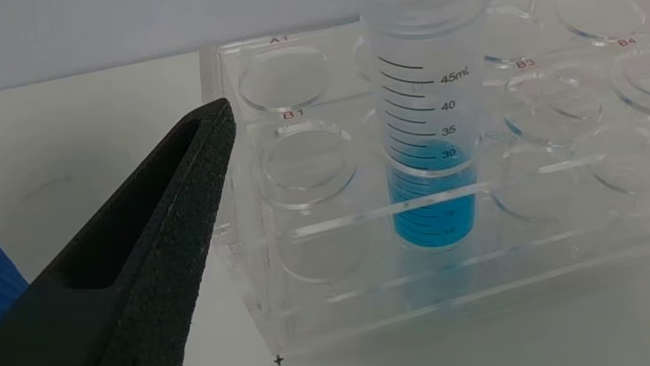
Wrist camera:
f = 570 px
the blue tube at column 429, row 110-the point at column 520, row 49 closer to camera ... The blue tube at column 429, row 110.
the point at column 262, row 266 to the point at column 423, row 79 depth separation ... 95mm.
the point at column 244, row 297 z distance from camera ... 229mm.
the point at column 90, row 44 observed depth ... 300mm.
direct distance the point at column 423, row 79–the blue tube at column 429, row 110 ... 10mm.
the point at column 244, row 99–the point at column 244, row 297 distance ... 85mm.
